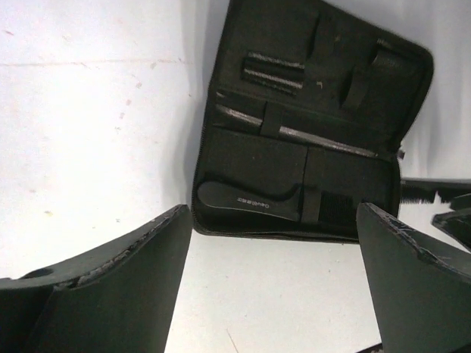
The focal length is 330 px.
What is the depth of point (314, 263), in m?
0.330
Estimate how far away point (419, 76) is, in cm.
33.0
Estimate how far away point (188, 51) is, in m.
0.261
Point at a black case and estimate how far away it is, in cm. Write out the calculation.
Pixel: (319, 84)
Opposite edges: (281, 238), (338, 9)
Apparent span = √((338 − 281)² + (238 − 9)²) = 236 px
Actual span ≈ 20.7 cm
Distance = focal length × actual span / apparent span = 330 × 20.7 / 236 = 28.9 cm
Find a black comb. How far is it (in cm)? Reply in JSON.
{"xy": [419, 189], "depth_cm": 38.8}
